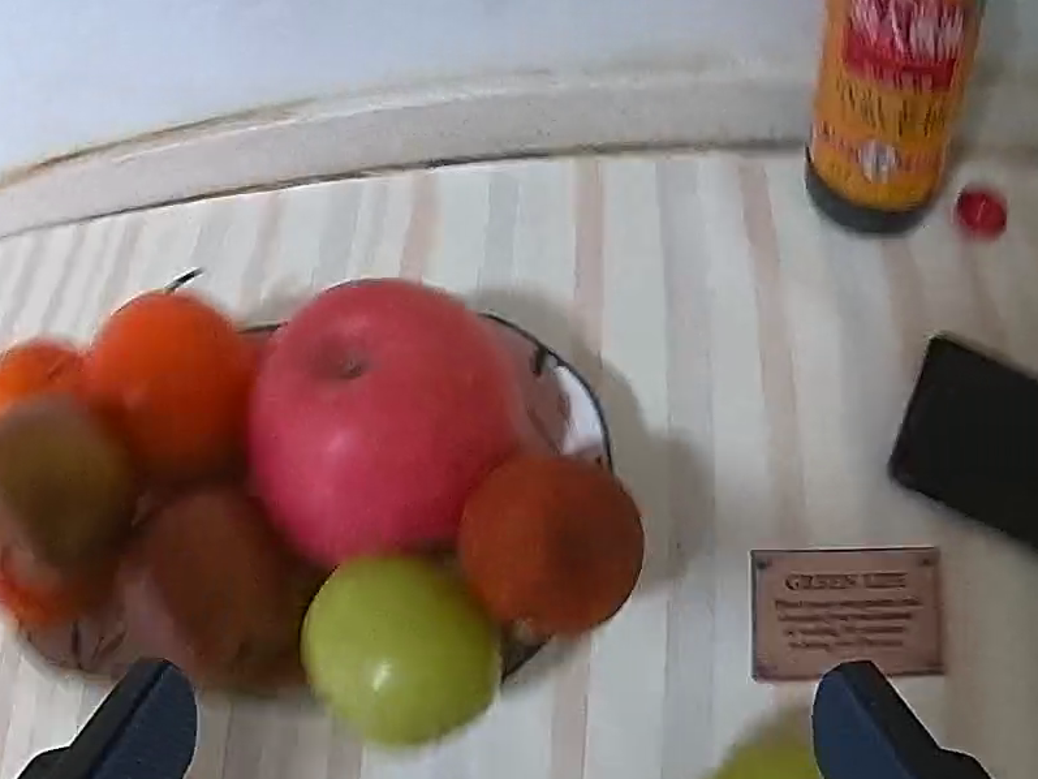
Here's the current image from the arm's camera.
If the hand sits mid-frame, which side of it, left or right, has less room to spare because of the black phone?
Answer: right
Would sliding the black phone a little leftward in the image bring it nearer to the green apple at (x=401, y=654)?
Answer: yes
